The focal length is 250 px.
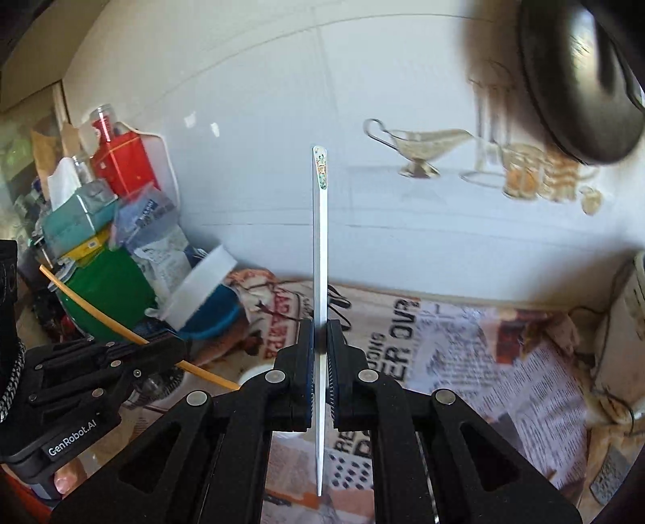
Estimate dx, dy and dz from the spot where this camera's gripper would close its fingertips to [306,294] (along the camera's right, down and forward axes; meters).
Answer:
(-0.019, 0.018, 0.355)

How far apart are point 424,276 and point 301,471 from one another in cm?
35.6

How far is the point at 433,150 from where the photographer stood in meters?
0.256

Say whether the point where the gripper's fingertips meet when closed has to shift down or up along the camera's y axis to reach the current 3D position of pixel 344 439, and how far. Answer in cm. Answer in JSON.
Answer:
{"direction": "down", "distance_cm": 20.6}

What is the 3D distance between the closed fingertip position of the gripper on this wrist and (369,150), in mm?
254

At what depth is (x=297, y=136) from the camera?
30.8cm

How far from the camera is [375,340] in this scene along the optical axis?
40.7 cm

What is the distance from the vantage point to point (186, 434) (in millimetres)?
49

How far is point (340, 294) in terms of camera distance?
1.404ft

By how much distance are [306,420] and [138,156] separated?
1.899 feet

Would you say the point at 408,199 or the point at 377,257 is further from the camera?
the point at 377,257

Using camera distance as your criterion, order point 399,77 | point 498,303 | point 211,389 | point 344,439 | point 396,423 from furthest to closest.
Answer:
point 211,389, point 498,303, point 344,439, point 399,77, point 396,423

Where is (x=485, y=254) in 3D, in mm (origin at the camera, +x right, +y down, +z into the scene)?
(257, -17, 313)

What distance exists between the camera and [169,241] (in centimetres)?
40.7

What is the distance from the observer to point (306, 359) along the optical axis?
8.8cm

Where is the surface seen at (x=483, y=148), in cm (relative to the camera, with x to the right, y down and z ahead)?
(20.3, -14.2, 22.5)

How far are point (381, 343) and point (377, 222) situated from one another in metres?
0.201

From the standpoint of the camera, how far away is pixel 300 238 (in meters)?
0.431

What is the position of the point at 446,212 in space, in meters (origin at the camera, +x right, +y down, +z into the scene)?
(0.180, -0.074, 0.302)

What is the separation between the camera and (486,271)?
1.079 feet

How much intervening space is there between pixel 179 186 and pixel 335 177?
338 millimetres

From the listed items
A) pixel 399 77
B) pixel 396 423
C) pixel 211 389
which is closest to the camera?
pixel 396 423

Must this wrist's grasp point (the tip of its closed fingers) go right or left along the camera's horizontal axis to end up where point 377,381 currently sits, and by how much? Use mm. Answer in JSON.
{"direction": "right", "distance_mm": 20}

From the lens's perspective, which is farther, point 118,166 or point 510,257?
point 118,166

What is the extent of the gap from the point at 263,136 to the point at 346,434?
17.52 inches

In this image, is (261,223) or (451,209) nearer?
(451,209)

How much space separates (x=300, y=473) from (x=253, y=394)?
1.010ft
